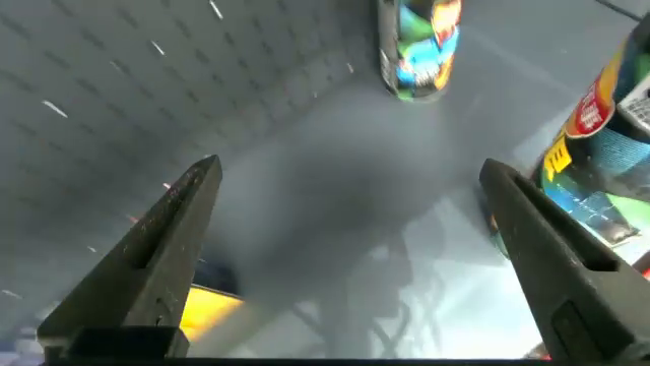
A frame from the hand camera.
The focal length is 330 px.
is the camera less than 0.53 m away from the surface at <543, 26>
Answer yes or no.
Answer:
yes
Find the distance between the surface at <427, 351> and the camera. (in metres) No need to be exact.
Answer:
0.24 m
